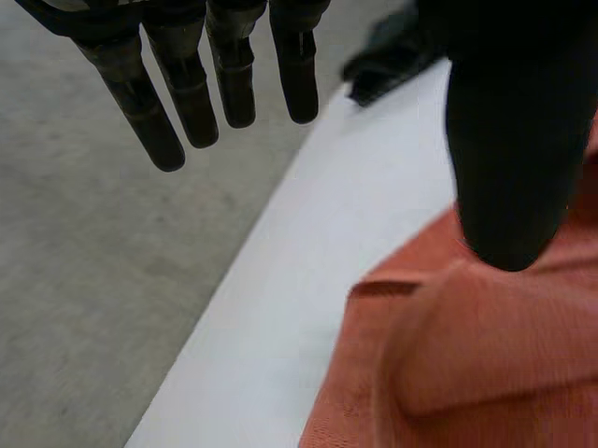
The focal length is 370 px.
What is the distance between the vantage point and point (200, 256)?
66.1cm

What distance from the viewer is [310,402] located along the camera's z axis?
29.0 cm

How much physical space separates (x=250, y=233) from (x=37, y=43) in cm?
46.5

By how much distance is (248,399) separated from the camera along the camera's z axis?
35.8cm

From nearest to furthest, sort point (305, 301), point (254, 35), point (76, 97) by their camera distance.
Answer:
point (305, 301)
point (76, 97)
point (254, 35)

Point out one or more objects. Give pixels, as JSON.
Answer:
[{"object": "orange towel", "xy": [486, 373]}]

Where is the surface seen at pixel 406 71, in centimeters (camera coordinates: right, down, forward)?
(16.5, -24.0, 56.2)

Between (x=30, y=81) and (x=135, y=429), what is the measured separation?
1.819 ft

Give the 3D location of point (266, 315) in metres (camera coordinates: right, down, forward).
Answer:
(-0.040, 0.106, 0.441)

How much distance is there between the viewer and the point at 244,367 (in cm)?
40.3

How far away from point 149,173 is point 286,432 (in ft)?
1.643

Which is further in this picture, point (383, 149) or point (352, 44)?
point (352, 44)

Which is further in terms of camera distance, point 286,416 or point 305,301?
point 305,301

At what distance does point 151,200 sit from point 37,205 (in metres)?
0.163

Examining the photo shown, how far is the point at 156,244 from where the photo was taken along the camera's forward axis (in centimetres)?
62.1

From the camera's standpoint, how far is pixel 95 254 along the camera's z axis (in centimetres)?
56.4

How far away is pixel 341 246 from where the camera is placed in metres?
0.406

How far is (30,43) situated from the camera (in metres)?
0.571
